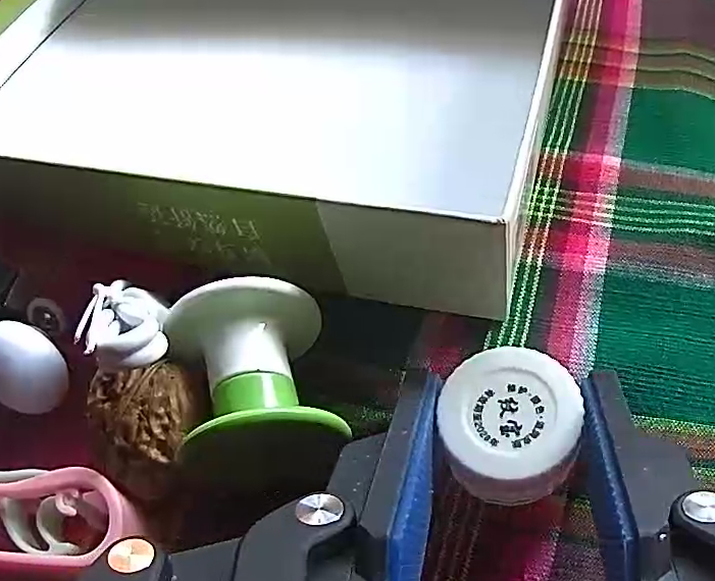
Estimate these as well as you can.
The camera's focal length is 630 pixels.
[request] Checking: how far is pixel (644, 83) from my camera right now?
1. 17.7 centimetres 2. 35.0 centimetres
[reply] 1
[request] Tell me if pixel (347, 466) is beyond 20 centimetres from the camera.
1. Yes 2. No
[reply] 2
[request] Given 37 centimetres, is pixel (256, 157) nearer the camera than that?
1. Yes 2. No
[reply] 1
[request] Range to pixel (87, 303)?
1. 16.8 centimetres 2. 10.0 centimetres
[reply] 1
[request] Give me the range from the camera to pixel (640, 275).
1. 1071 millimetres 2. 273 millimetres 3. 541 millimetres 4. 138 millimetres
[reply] 4
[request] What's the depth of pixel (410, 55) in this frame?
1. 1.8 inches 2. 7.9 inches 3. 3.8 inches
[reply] 2
